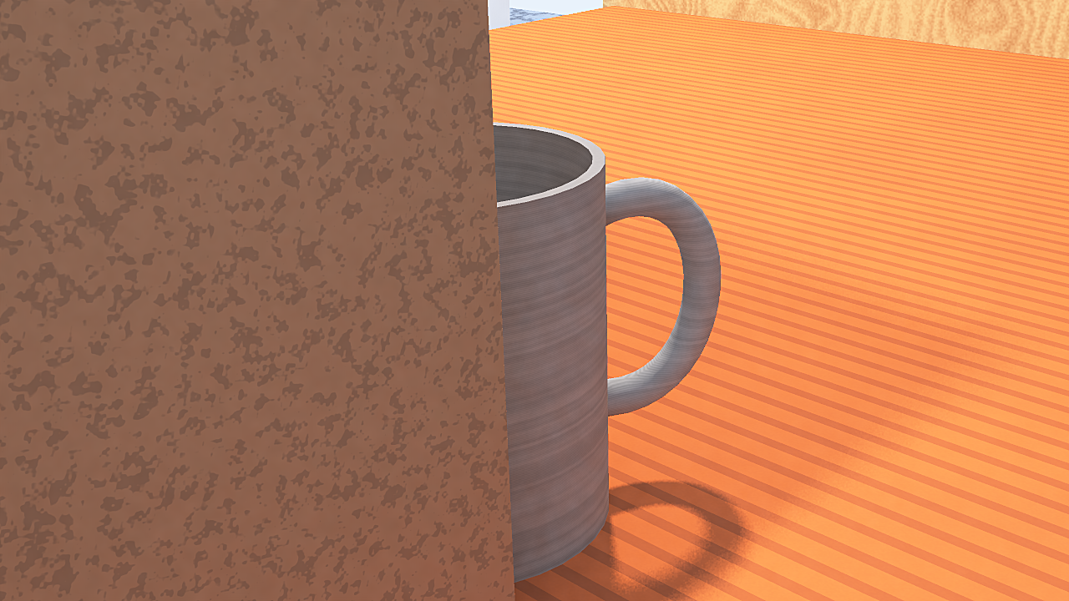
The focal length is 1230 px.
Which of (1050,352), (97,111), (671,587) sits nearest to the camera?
(97,111)

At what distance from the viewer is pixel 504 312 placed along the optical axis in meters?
0.27

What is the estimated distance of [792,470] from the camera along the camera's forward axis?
0.34 m

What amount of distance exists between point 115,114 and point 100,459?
0.160ft

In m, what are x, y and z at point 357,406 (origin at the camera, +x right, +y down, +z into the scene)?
(-0.029, 0.017, 0.199)

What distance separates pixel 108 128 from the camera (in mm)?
161

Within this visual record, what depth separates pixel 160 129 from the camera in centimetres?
16.5

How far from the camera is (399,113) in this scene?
18.9 centimetres

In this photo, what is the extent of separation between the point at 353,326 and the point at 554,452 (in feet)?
0.33

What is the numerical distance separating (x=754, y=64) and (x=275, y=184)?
698 millimetres

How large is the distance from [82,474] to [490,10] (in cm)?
107.3

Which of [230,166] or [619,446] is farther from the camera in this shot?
[619,446]

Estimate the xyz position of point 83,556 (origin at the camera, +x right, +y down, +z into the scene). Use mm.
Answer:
(-64, 37, 175)

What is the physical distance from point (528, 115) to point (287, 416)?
546mm

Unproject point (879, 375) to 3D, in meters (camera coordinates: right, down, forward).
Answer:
(0.109, 0.024, 0.387)

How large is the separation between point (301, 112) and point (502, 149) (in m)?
0.15

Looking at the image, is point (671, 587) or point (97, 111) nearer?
point (97, 111)

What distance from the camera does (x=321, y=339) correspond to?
19.1cm

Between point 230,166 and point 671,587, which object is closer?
point 230,166

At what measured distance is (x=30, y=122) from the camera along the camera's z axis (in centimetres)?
15.4

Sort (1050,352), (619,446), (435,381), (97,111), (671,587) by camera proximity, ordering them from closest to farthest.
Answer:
(97,111) → (435,381) → (671,587) → (619,446) → (1050,352)

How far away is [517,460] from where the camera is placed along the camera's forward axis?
279 mm

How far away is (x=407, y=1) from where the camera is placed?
0.18 metres
